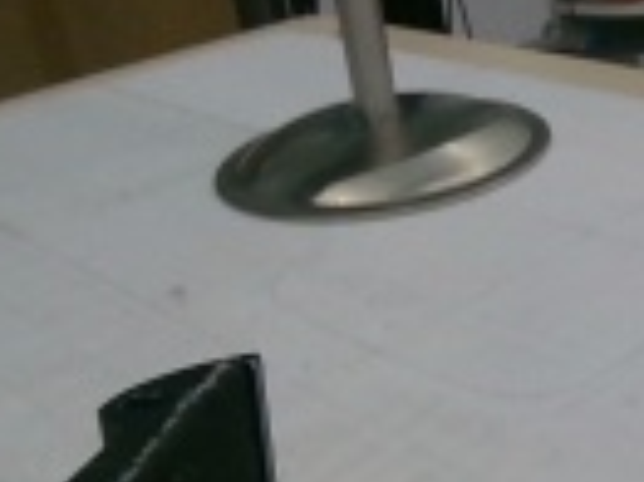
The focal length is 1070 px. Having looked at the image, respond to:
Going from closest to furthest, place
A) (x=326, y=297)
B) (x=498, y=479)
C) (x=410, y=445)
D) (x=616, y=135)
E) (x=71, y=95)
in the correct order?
(x=498, y=479)
(x=410, y=445)
(x=326, y=297)
(x=616, y=135)
(x=71, y=95)

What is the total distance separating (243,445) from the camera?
0.10 m

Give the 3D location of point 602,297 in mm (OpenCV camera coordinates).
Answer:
(89, 17, 335)

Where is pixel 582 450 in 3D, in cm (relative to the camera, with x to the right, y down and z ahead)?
(6.5, 5.3, 26.3)

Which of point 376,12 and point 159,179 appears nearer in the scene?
point 376,12

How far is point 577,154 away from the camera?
0.46 metres

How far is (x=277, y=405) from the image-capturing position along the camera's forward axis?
0.32 meters

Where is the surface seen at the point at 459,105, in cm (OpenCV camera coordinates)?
(6.5, -6.3, 51.0)

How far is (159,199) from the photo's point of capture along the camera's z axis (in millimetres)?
497

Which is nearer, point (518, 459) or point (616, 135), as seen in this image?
point (518, 459)

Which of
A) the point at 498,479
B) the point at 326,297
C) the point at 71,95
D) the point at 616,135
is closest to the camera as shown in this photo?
the point at 498,479

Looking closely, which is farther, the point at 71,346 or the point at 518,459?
the point at 71,346

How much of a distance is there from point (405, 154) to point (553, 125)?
0.268 ft

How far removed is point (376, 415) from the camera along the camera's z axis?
300 mm

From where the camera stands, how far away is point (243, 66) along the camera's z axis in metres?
0.68

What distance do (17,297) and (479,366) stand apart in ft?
0.62

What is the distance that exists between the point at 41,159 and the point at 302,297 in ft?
0.79

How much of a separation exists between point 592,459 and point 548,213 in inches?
6.28

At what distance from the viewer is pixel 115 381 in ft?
1.15

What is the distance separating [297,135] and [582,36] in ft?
9.09

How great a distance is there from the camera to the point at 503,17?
9.243 feet

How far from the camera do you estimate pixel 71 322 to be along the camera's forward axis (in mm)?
397

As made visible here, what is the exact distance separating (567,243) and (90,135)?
305mm
